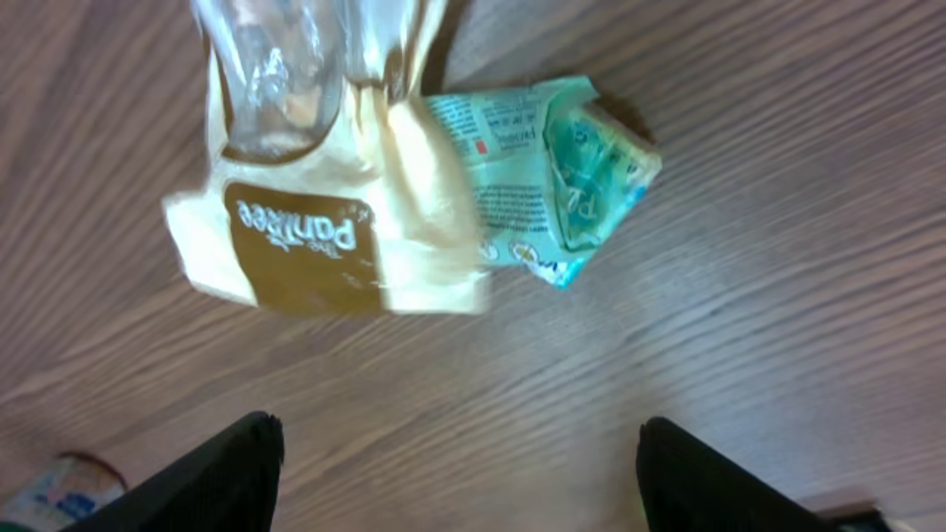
(1) distance left right from fingers to the packet at (563, 169)? A rough figure will do. Say it as you would aloud.
Solution: right four centimetres
(2) Along the approach axis only, how far from the fingertips to the packet at (563, 169)? A rough figure will do. Say it as you would aloud.
Solution: twelve centimetres
(3) in my own camera frame should I move up or down so I'm pointing straight at the packet at (563, 169)
Solution: up
